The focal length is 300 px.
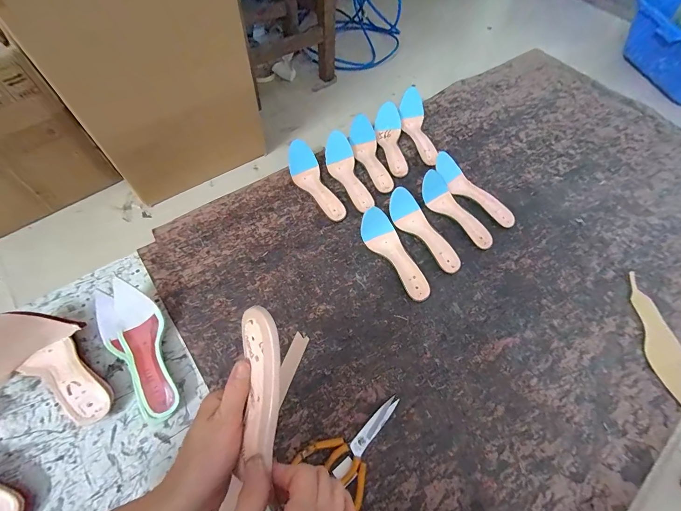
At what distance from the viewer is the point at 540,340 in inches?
23.33

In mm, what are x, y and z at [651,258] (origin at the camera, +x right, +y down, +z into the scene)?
(732, 6, 707)

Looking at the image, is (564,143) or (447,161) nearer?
(447,161)

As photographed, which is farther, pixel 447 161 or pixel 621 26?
pixel 621 26

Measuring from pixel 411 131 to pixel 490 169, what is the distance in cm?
24.4

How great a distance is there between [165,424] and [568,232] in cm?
93.1

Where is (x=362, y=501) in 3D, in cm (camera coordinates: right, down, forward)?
(3.4, 37.2, 45.5)

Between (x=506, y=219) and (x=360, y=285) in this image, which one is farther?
(x=506, y=219)

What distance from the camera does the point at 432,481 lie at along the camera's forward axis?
1.552 ft

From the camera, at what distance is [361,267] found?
0.651 meters

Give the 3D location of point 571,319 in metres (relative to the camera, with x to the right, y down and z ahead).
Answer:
(0.476, 0.132, 0.619)

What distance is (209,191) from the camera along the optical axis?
73.5cm

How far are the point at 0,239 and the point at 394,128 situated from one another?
3.149 ft

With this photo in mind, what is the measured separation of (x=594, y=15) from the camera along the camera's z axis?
161.5 cm

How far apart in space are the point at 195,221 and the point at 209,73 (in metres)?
0.303

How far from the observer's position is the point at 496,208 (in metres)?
0.744

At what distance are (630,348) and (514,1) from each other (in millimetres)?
1942

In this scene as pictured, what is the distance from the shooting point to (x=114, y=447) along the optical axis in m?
0.473

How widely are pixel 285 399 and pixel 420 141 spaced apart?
2.418 ft

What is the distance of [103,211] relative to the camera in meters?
0.673

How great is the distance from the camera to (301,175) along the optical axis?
75.2 centimetres

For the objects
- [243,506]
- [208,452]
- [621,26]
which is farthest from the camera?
[621,26]

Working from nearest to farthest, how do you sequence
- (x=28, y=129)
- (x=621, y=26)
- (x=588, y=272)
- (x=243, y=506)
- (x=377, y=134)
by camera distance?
1. (x=243, y=506)
2. (x=28, y=129)
3. (x=588, y=272)
4. (x=377, y=134)
5. (x=621, y=26)
